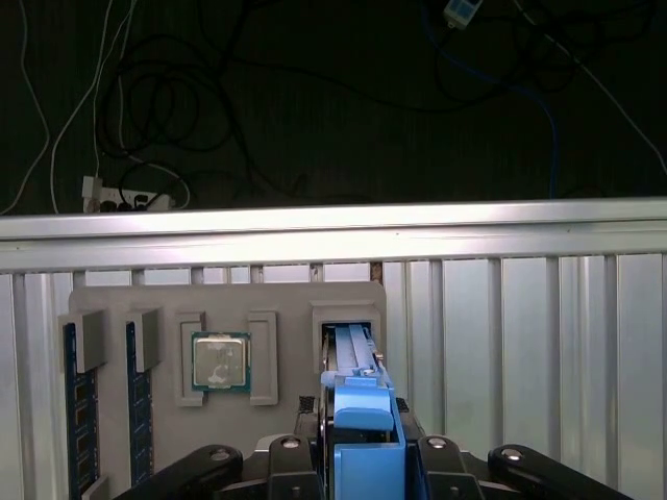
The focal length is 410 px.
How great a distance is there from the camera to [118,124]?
3.619 ft

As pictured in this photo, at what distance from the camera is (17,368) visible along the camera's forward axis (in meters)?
0.28

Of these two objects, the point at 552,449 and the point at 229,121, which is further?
the point at 229,121

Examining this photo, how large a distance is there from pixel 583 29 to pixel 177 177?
116.1 cm

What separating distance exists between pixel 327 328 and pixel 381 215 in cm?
8.6

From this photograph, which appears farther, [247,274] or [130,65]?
[130,65]

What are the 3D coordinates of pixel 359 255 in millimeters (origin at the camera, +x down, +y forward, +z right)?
(0, 276, 17)

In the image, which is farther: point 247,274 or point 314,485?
point 247,274

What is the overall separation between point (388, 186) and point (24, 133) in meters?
1.00

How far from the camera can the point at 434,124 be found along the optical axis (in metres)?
1.10

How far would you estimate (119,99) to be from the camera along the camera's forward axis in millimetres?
1102

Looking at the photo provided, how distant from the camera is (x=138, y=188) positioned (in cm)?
110.4

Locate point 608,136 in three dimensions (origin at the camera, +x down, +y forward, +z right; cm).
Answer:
(-32.5, 111.7, 75.2)

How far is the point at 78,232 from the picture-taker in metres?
0.27

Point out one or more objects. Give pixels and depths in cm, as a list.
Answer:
- disk [354,360]: 17.8 cm

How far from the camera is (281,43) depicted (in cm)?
108.8

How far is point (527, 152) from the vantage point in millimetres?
1114

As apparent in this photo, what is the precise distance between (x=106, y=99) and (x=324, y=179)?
0.63 m
